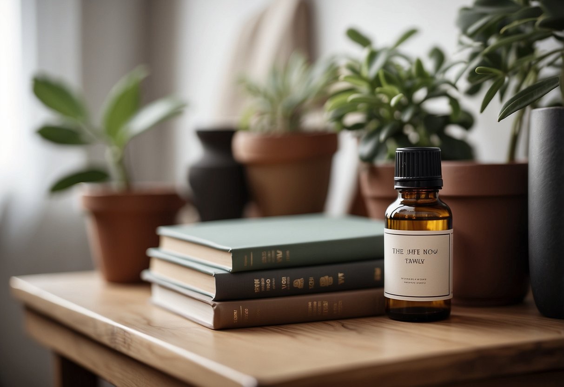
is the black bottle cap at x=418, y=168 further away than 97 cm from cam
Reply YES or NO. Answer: NO
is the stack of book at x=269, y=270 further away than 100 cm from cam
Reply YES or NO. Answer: NO
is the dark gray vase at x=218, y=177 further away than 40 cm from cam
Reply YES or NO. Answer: YES
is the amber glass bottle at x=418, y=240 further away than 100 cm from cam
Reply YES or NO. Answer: NO
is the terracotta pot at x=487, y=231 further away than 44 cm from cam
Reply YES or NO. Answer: YES
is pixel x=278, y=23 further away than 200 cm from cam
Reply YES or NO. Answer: NO
